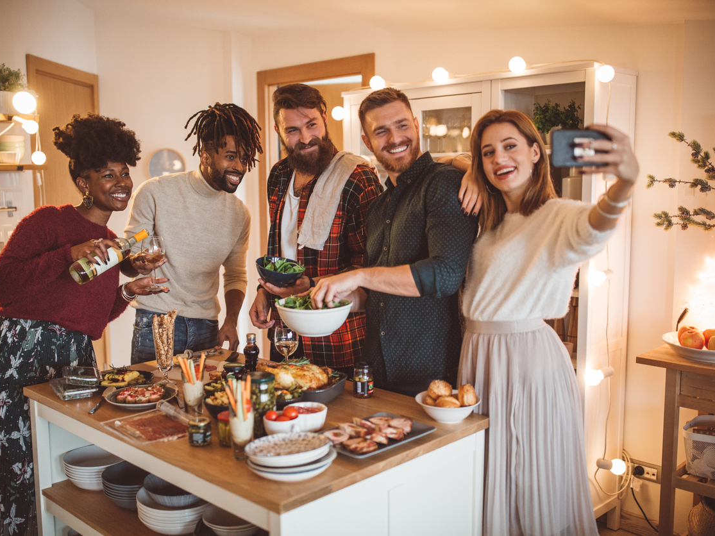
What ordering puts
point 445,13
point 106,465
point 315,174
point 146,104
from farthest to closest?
point 146,104
point 445,13
point 315,174
point 106,465

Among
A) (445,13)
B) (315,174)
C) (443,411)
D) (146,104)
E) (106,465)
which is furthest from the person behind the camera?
(146,104)

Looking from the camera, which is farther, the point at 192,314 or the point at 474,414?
the point at 192,314

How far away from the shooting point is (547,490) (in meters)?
1.73

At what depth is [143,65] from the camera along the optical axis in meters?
4.52

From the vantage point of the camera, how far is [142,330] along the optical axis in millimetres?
2639

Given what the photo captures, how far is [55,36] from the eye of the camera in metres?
3.97

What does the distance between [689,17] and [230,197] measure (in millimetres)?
2251

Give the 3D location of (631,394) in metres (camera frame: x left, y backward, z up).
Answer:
(-1.44, -3.26, -0.67)

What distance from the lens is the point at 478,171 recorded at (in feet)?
6.02

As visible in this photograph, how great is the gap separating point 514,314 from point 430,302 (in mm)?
288

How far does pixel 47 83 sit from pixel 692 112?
378cm

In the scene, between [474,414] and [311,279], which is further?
[311,279]

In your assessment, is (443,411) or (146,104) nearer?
(443,411)

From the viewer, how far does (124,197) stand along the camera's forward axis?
2349 millimetres

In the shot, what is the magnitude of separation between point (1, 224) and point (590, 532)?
11.5 ft

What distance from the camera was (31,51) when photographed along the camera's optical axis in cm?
377

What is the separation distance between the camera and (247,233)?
9.58 ft

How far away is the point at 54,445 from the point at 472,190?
1.67 metres

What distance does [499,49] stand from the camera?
3.53 meters

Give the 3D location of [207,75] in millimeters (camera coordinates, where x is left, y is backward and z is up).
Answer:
(1157, -4698, 1481)

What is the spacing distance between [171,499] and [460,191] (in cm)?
124

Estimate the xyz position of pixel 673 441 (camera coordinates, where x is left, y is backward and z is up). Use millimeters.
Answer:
(-1365, -2685, -749)
